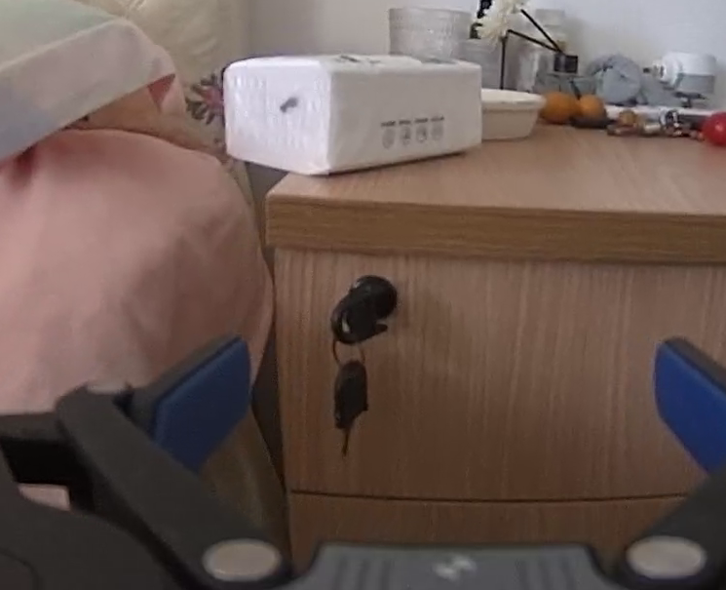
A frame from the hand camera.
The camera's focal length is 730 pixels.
> Give me the depth of the key at column 352, row 394. Round it.
34 centimetres
> I need to know which of the spot at column 310, row 473 and the spot at column 515, row 245 is farther from the camera.
the spot at column 310, row 473
> From where this photo was taken, how far away is the nightstand at column 623, row 214? Round it.
31 centimetres
> Depth reading at the spot at column 638, row 457? Round it.
37 centimetres
> Give me the range from the camera to the spot at column 615, row 234. Round it.
32 centimetres
> Is distance camera to the spot at column 302, row 278 smaller than 22 centimetres? True or false?
false
> Find the distance between the spot at column 60, row 284 and the camera. Round it.
32 centimetres
> Estimate the distance that separates the nightstand at column 623, row 214 and the spot at column 60, row 284. Round it.
26 centimetres
